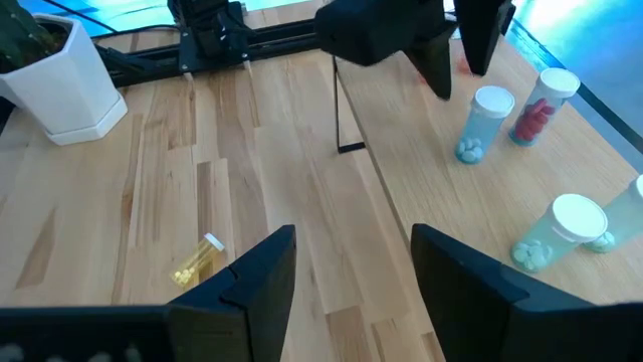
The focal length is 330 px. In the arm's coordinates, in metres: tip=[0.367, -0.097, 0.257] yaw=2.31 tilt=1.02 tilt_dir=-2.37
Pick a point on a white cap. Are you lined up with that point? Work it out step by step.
White cap: at (494, 101)
Going straight down, the gripper lands: below the image
Error right in the image ≈ 0.103 m
Error up in the image ≈ 0.129 m
Image right, in the arm's axes = (cos(yaw), sin(yaw)) = (cos(2.31), sin(2.31)) = (-0.674, 0.739)
Image up, in the arm's axes = (-sin(yaw), cos(yaw)) = (-0.739, -0.674)
Move = error right × image right + error up × image up = 0.103 × (-0.674, 0.739) + 0.129 × (-0.739, -0.674) = (-0.165, -0.011) m
Target = tip + move = (0.367, -0.097) + (-0.165, -0.011) = (0.202, -0.108) m
Length of the move = √((-0.165)² + (-0.011)²) = 0.165 m
Lined up (within 0.02 m)? 0.165 ≥ 0.02, so no
